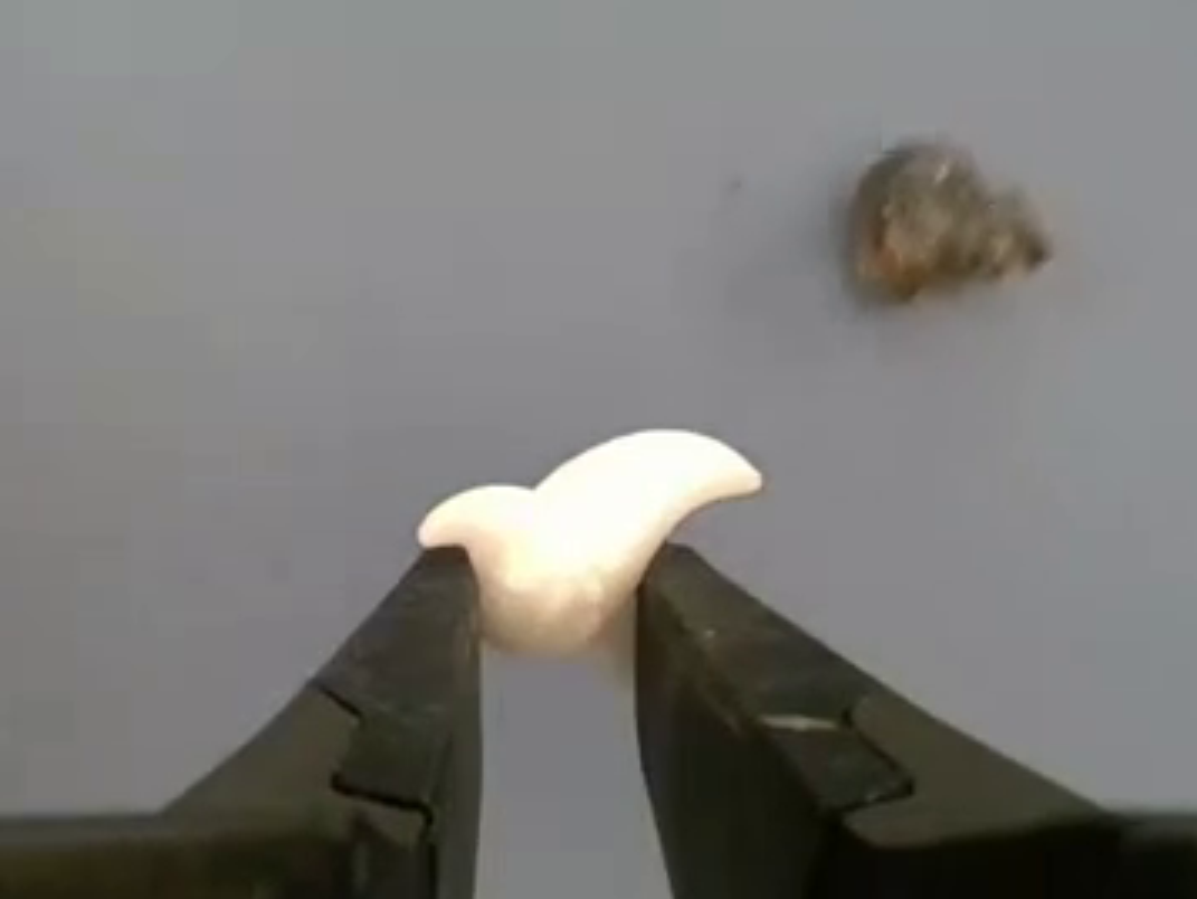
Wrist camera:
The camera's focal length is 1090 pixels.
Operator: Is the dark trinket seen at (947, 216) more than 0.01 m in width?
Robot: yep
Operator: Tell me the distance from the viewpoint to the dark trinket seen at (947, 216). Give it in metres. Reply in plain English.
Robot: Depth: 0.157 m.
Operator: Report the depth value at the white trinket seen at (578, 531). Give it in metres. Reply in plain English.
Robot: It's roughly 0.096 m from the lens.
